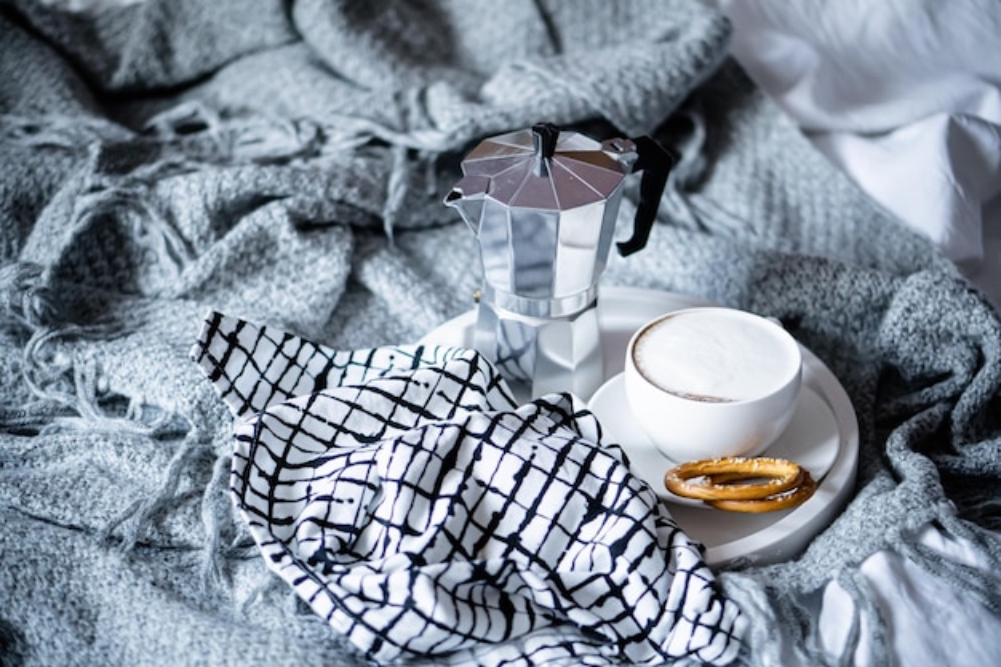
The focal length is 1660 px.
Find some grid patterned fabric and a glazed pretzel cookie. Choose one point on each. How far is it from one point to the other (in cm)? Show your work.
Grid patterned fabric: pixel (453, 511), depth ≈ 100.1 cm
Glazed pretzel cookie: pixel (742, 483), depth ≈ 104.3 cm
Gap across the image ≈ 18.1 cm
Depth gap = 104.3 − 100.1 = 4.2 cm
Distance = √(gap across the image² + depth gap²) = √(18.1² + 4.2²) = 18.6 cm
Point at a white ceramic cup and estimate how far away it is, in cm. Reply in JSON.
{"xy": [712, 383], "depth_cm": 103.9}
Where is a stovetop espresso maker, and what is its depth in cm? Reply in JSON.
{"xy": [550, 245], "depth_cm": 108.6}
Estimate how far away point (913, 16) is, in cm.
140.9
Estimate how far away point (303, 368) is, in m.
1.13
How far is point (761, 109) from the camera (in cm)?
143.1
